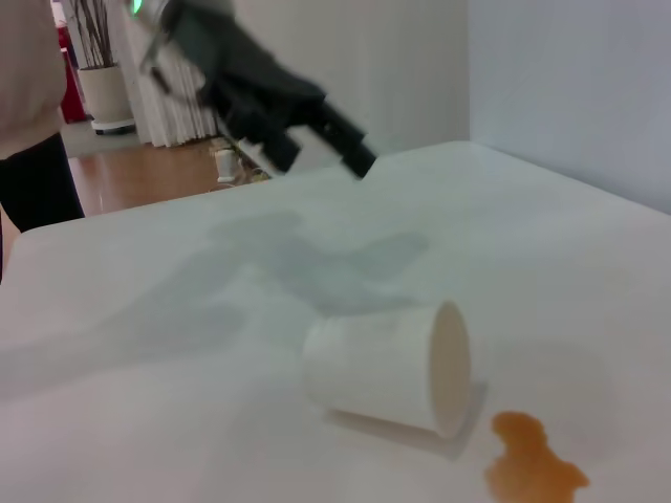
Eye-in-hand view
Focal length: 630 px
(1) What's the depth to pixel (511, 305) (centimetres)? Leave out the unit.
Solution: 47.0
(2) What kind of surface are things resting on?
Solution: They are on a smooth white tabletop in an indoor room.
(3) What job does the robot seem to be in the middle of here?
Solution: Dealing with a spill
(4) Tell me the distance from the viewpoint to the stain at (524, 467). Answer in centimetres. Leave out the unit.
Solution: 32.6
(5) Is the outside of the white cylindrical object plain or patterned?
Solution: Plain
